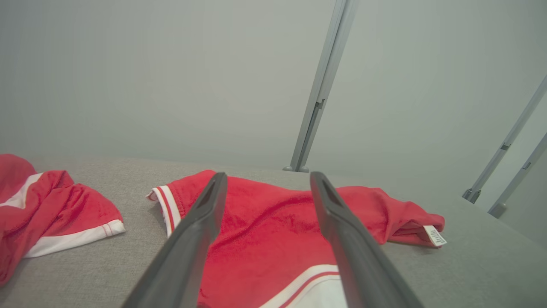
which one closer to camera, pixel 288,239 or pixel 305,98? Format: JSON
Answer:
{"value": "pixel 288,239"}
Which is farther out, pixel 160,183 or pixel 69,150? Format: JSON
Answer:
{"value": "pixel 69,150"}
Pixel 425,60 — depth in inches? Format: JSON
Answer:
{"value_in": 27.6}
Work out how far pixel 247,126 is from the camera's viewpoint. Give it in inches. Format: JSON
Answer:
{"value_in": 26.7}
Taking 20in as the threshold, is pixel 62,216 beyond it from the camera? Format: JSON
Answer:
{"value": false}
Can you estimate how far pixel 247,126 is from pixel 425,60 in inches? Format: JSON
Answer:
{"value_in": 25.6}
Measure how far pixel 69,150 and pixel 305,98 are from each other. Give it in inches. Format: JSON
Answer:
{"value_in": 28.3}
